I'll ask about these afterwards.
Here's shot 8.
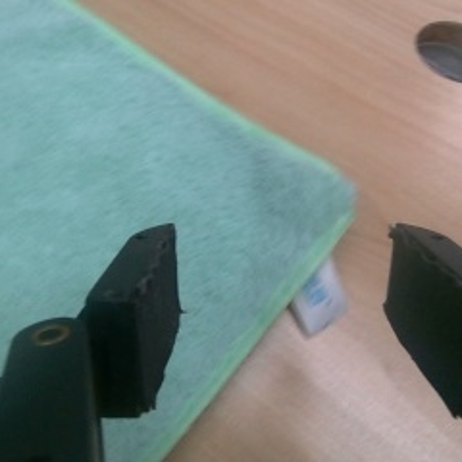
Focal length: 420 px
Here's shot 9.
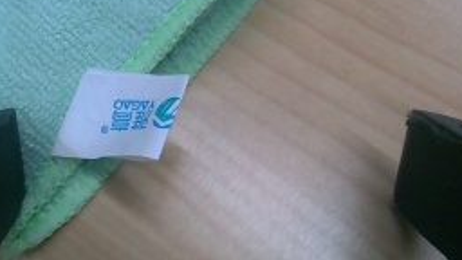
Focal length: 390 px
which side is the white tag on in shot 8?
right
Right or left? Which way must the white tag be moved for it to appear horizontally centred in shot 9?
right
